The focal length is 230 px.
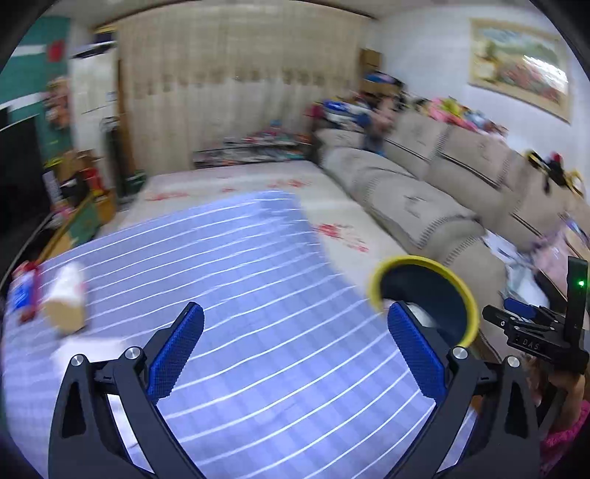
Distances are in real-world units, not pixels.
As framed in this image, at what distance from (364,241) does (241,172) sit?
1.392m

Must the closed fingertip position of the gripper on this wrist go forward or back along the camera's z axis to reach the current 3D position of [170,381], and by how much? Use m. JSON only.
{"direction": "back", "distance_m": 0.066}

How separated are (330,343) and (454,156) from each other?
1.741m

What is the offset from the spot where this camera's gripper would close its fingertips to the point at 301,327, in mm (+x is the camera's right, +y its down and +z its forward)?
(9, 59, 110)

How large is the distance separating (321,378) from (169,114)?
9.255 feet

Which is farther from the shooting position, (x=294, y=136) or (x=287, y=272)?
(x=294, y=136)

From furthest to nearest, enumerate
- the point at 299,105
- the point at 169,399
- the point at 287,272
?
the point at 299,105 → the point at 287,272 → the point at 169,399

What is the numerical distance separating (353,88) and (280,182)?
177.0 centimetres

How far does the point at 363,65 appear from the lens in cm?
210.2

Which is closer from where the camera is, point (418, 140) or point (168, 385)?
point (168, 385)

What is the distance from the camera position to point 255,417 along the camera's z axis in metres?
0.157

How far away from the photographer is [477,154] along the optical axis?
109.5 centimetres

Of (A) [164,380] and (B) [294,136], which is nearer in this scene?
(A) [164,380]

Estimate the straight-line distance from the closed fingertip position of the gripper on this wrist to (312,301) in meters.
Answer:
0.148

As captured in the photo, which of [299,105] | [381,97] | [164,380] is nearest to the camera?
[164,380]

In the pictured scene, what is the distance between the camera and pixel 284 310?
25.8cm

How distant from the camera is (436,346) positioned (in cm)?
6.7

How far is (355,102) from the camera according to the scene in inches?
88.69

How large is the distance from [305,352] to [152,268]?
0.245m

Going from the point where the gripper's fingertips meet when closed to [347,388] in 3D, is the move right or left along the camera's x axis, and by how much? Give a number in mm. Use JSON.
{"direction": "right", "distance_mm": 52}

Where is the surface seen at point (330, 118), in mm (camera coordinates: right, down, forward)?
(379, -1281, 2050)

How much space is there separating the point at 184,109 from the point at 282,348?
2.747 metres

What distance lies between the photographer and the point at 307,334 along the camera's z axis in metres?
0.234

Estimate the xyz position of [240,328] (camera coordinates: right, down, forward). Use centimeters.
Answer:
(-5.9, 9.4, 23.4)

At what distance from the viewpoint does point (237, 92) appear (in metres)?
2.132

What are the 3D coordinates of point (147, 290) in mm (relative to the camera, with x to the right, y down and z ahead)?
(-198, 64, 256)

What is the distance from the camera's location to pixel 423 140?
1547 mm
